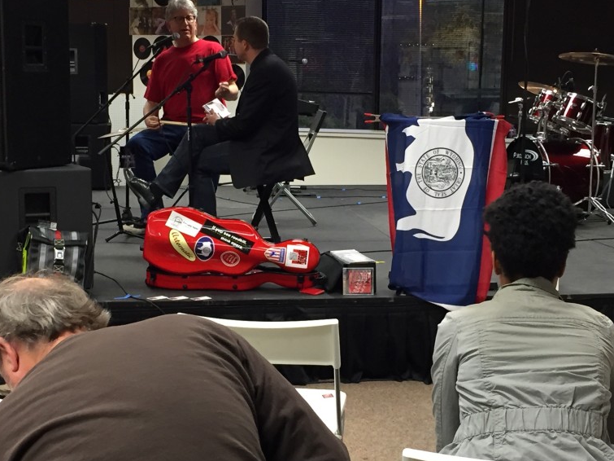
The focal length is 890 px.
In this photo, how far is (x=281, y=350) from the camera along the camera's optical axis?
235cm

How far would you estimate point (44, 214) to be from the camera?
394cm

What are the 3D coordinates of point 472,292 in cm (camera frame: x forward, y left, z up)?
(368, -67, -25)

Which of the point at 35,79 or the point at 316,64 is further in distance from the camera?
the point at 316,64

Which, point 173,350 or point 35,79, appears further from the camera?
point 35,79

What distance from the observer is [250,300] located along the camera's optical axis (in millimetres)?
3748

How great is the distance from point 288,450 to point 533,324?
0.67m

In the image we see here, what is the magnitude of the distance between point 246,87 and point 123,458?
374 centimetres

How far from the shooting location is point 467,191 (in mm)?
3616

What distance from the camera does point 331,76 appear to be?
9.01m

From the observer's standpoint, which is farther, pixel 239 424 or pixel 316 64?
pixel 316 64

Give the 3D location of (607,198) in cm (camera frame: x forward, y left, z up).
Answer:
(688, -227, 24)

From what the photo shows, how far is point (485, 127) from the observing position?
3589 mm

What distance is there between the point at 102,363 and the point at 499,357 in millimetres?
839

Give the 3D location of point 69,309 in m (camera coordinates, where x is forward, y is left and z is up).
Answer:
(1.32, 0.36, -0.12)

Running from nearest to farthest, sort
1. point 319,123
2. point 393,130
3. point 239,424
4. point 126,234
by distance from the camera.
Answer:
point 239,424, point 393,130, point 126,234, point 319,123

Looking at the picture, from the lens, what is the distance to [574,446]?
1.55 meters

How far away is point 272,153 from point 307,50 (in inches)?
179

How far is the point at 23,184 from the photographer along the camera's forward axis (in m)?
3.87

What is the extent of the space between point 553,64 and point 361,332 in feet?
16.8

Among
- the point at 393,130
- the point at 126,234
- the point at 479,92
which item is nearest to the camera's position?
the point at 393,130

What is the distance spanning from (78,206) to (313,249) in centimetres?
107

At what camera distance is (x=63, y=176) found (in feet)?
12.9
